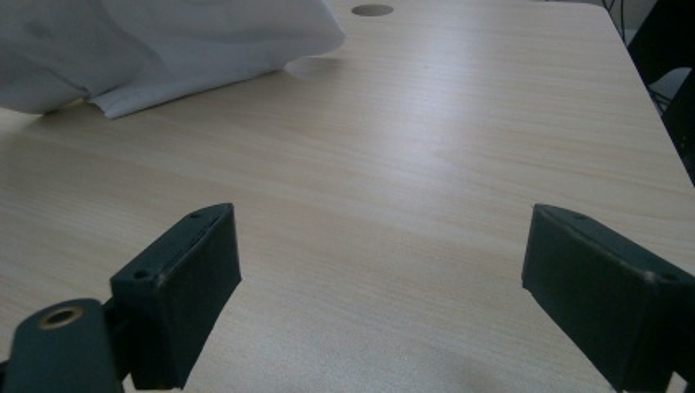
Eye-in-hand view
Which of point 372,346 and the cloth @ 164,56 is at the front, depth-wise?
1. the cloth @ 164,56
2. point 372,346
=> 2
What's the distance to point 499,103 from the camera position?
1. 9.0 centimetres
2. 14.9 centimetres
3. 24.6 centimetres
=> 3
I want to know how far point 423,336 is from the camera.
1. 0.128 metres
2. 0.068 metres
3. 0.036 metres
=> 1
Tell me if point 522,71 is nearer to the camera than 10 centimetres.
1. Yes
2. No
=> 2
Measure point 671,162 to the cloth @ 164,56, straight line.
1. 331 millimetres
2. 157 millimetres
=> 1
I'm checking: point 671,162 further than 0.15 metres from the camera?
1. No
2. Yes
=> 2
